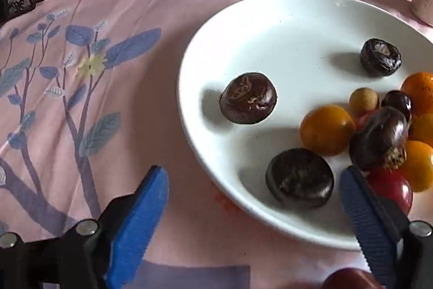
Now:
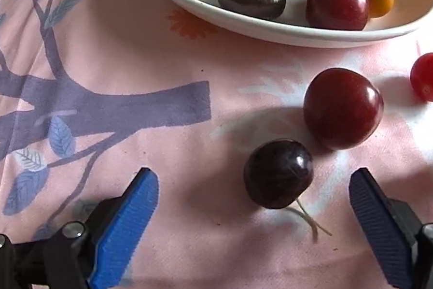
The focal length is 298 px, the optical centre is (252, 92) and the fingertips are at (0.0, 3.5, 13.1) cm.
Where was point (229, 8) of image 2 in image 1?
[276, 199]
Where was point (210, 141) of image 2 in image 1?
out of view
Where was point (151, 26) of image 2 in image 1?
[195, 189]
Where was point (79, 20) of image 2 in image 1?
[118, 161]
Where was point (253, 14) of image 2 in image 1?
[299, 209]
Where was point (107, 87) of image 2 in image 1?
[152, 253]
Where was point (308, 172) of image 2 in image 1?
out of view
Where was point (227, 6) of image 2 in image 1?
[274, 194]
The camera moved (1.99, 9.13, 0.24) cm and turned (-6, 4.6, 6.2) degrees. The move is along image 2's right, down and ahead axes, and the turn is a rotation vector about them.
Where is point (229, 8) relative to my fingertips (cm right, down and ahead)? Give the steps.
In image 1: (276, 199)
Lens distortion: small
Corrected for the turn = (276, 199) rotated by (6, -4.6, -6.2) degrees = (261, 163)
Parallax in y = 163 - 8 = 155 px
Pixels from centre = 163 - 92 = 71 px
Depth = (focal length * move down - pixels from centre * move ahead) / parallax = (298 * 9.13 - 71 * 0.24) / 155 = (2720.74 - 17.04) / 155 = 2703.7 / 155 = 17.4 cm
Right of the camera = (x - centre x) * depth / focal length = (229 - 252) * 17.4 / 298 = -1.3 cm
Down from the camera = (y - centre y) * depth / focal length = (8 - 92) * 17.4 / 298 = -4.9 cm
Offset = (right, down, depth) - fingertips = (-1.3, -4.9, 17.4) - (0.0, 3.5, 13.1) = (-1.3, -8.4, 4.3) cm
Between the fingers? no
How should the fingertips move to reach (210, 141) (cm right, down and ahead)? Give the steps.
In image 1: out of view, so can't triangulate
Estimated depth ~ 14.3 cm
Right of the camera = (x - centre x) * depth / focal length = (210 - 252) * 14.3 / 298 = -2.0 cm
Down from the camera = (y - centre y) * depth / focal length = (141 - 92) * 14.3 / 298 = 2.4 cm
Offset = (right, down, depth) - fingertips = (-2.0, 2.4, 14.3) - (0.0, 3.5, 13.1) = (-2.0, -1.1, 1.2) cm
Between the fingers? no
